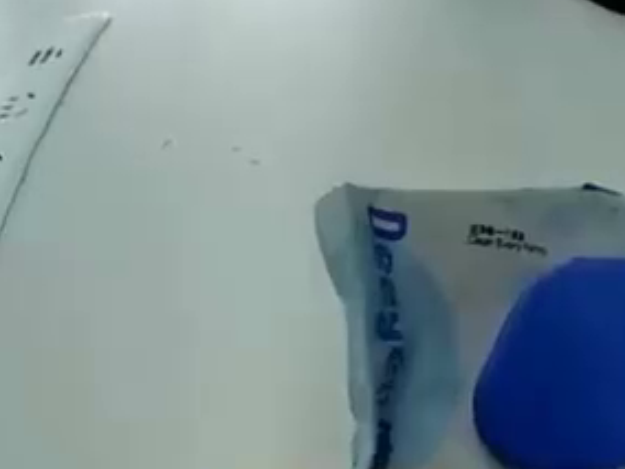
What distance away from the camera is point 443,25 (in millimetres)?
227

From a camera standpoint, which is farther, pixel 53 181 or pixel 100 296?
pixel 53 181

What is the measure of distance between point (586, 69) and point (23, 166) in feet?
0.965

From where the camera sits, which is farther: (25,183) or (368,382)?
(25,183)

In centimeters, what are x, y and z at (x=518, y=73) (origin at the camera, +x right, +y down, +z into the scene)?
(10.1, -8.3, 20.7)

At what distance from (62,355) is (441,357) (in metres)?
0.128

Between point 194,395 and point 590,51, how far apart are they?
0.267 metres

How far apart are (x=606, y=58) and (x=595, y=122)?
2.60 inches

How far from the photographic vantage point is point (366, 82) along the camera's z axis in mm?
203

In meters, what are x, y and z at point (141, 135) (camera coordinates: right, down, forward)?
(-0.076, -0.044, 0.193)

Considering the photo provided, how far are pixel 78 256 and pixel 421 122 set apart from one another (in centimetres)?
15.0

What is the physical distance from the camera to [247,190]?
0.175 metres

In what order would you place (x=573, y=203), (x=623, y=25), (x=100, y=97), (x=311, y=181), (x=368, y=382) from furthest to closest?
(x=623, y=25) → (x=100, y=97) → (x=311, y=181) → (x=573, y=203) → (x=368, y=382)

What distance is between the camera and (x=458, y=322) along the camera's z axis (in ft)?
0.425

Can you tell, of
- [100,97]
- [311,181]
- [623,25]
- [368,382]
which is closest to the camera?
[368,382]

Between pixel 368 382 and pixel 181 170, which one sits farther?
pixel 181 170

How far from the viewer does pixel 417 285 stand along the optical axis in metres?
0.135

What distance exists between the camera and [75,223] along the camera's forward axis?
17.2 centimetres

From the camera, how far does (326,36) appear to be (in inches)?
8.73

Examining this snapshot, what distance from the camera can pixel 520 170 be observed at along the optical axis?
0.175 metres

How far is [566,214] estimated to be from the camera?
141mm

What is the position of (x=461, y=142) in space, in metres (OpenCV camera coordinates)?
(0.061, -0.039, 0.183)

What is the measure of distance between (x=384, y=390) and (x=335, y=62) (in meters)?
0.154
